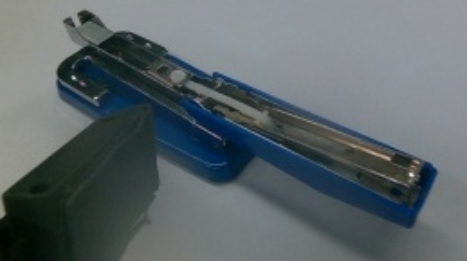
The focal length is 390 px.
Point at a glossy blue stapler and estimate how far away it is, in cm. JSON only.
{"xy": [222, 123], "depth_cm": 17.4}
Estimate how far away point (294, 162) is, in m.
0.160
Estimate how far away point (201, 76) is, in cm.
21.3
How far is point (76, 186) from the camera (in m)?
0.063
